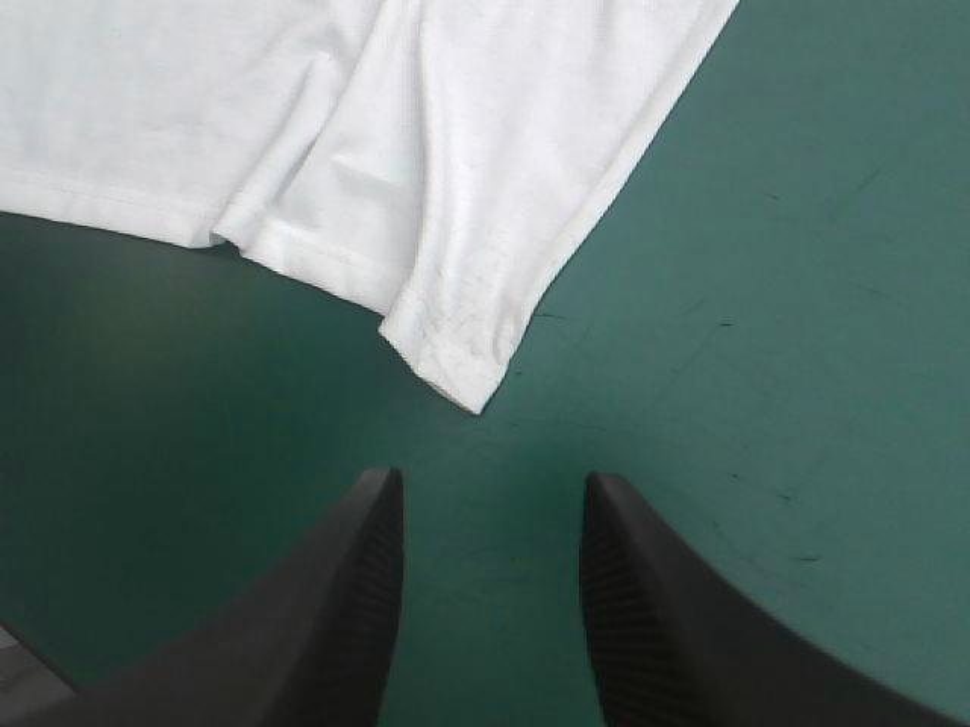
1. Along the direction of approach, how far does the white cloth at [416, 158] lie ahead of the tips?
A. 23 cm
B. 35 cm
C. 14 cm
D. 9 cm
A
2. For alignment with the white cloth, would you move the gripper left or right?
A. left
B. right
A
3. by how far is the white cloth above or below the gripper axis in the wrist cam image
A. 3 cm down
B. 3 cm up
B
